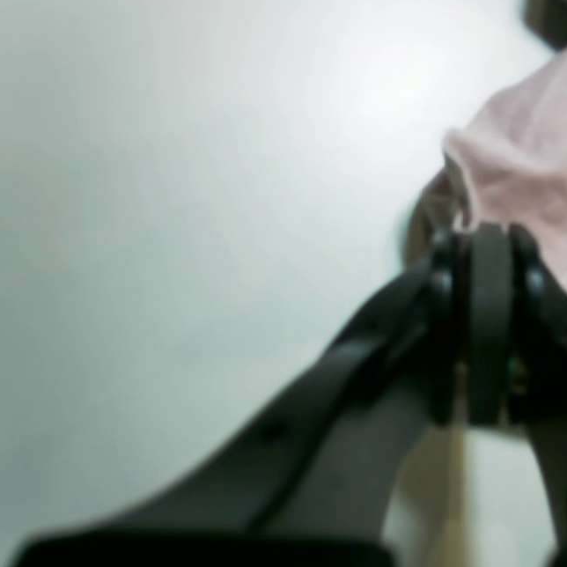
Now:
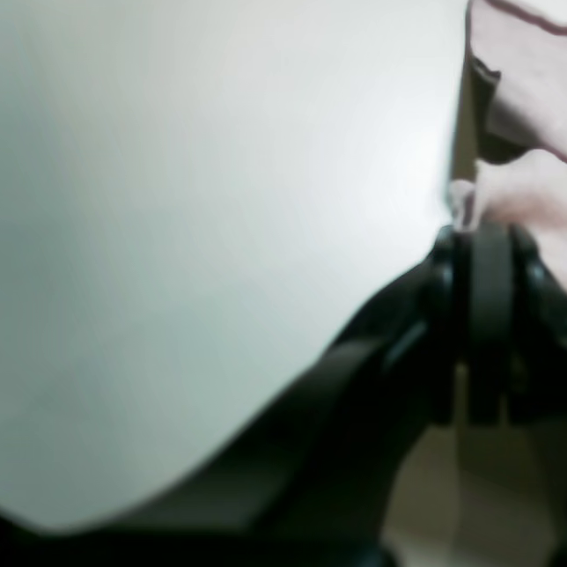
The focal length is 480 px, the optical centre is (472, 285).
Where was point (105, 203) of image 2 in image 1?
out of view
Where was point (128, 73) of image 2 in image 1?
out of view
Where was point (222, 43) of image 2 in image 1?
out of view
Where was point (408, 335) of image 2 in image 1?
on the gripper
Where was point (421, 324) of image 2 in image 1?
on the gripper
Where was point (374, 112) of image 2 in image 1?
out of view
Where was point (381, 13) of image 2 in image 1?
out of view
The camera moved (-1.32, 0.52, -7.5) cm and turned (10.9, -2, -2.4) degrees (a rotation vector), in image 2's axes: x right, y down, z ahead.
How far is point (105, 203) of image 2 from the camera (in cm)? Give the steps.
Same point in image 1: out of view, so can't triangulate
Estimated depth: about 18.2 cm
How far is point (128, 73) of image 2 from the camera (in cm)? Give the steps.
Same point in image 1: out of view, so can't triangulate
Estimated depth: about 19.6 cm
